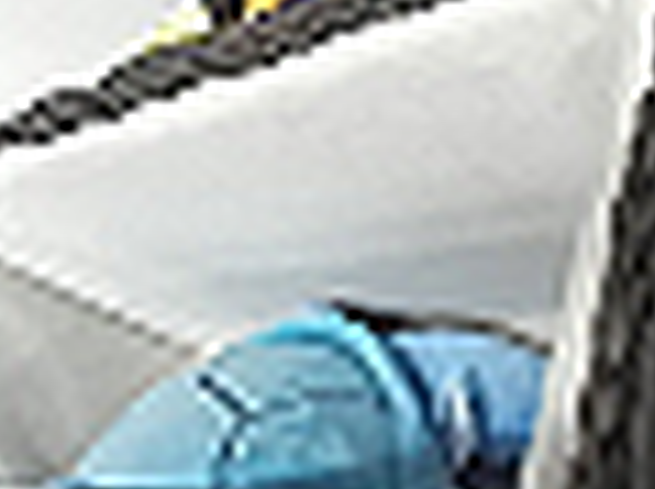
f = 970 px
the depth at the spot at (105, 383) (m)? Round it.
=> Depth: 0.45 m.
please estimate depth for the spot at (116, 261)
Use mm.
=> 405 mm or so.
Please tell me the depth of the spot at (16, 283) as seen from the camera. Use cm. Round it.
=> Close to 43 cm.
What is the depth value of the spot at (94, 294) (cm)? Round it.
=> Approximately 44 cm.
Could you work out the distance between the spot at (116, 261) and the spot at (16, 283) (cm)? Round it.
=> Around 6 cm.
